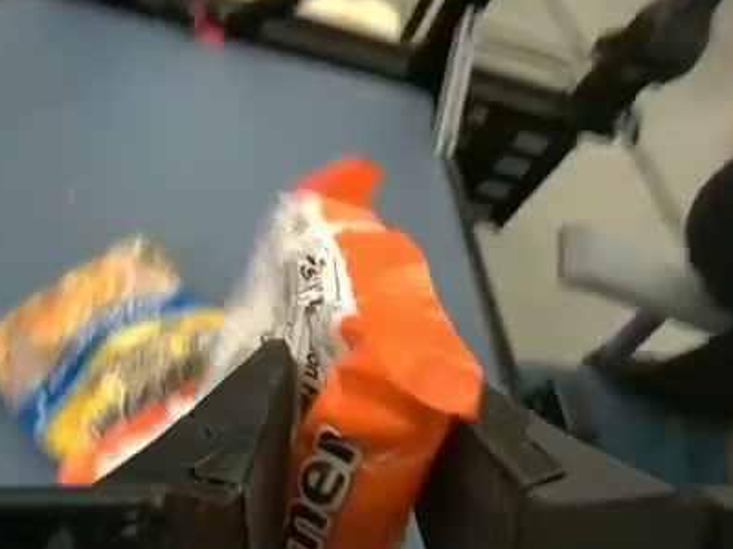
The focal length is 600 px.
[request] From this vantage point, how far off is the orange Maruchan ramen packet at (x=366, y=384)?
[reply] 7.7 centimeters
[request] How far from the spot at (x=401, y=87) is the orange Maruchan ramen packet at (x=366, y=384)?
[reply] 65.3 centimeters
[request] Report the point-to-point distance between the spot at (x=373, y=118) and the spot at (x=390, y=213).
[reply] 13.5 centimeters
